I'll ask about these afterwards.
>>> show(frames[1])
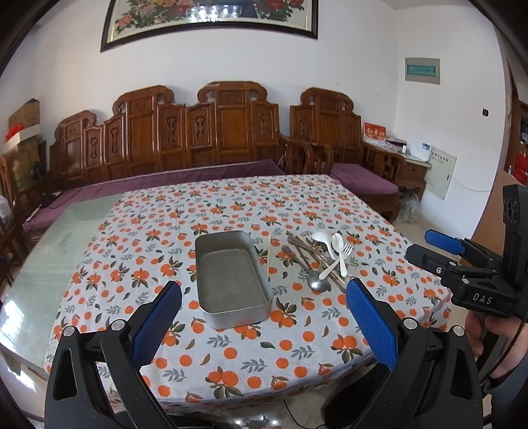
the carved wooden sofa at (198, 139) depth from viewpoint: 1.34 m
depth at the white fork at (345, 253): 0.48 m
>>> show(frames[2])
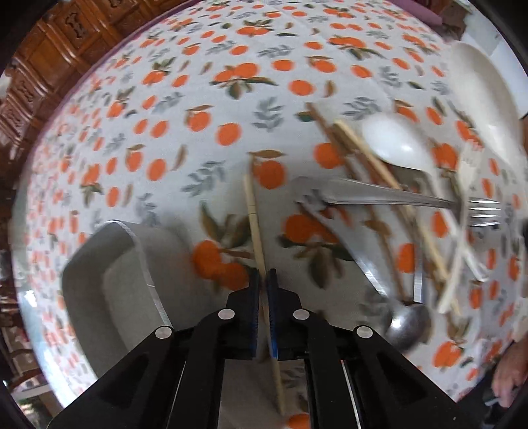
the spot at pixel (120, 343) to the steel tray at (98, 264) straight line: 0.08 m
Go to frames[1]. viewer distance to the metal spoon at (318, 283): 0.40 m
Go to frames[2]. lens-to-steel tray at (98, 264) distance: 0.13 m
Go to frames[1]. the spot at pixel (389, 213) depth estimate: 1.33 m
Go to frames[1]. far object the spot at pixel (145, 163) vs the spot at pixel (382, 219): The spot at pixel (145, 163)
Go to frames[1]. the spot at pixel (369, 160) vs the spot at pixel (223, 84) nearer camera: The spot at pixel (223, 84)
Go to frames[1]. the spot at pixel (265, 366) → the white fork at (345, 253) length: 0.34 m
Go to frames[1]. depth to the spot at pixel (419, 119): 1.37 m
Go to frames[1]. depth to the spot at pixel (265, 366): 0.26 m
